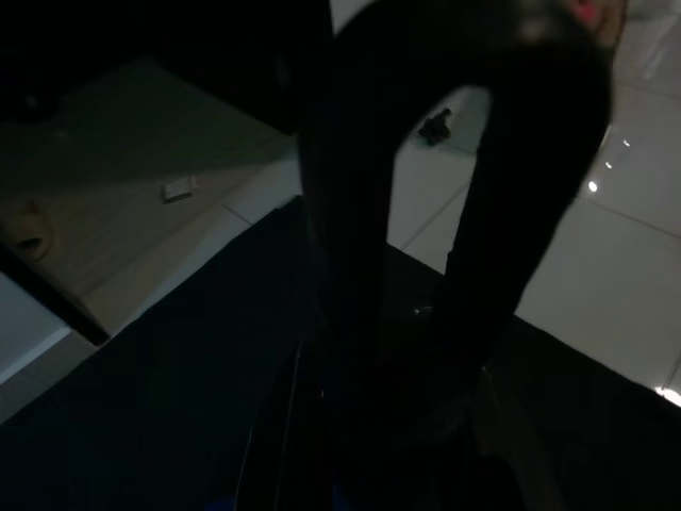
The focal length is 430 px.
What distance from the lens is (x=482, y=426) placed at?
68 millimetres

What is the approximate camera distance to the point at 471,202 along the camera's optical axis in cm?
6.1

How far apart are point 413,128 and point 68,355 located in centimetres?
102.3

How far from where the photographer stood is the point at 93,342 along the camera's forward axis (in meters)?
0.900

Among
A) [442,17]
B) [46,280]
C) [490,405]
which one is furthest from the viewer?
[46,280]

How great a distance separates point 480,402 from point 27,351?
0.997m

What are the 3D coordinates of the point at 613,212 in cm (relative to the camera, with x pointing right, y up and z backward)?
(62.1, 9.2, -97.8)

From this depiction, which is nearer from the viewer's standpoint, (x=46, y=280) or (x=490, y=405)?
(x=490, y=405)

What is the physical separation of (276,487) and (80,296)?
1113 millimetres

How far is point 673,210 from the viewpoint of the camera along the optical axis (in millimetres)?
963

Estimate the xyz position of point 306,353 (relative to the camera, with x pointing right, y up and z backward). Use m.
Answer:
(-0.007, -0.019, -0.082)

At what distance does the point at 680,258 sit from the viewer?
890mm

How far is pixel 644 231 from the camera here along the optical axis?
93.7 cm

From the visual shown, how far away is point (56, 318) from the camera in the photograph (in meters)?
0.836

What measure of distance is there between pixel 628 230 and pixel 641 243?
39 millimetres

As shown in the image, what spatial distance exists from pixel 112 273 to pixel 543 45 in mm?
1148

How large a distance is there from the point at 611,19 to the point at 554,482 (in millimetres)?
1178

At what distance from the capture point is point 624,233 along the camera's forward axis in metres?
0.940

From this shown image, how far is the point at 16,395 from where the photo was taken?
82.9 centimetres

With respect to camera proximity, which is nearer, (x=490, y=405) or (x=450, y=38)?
(x=450, y=38)

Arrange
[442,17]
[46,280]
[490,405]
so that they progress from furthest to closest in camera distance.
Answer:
[46,280] > [490,405] > [442,17]

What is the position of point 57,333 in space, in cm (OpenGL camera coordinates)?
(-56.5, -16.1, -84.7)
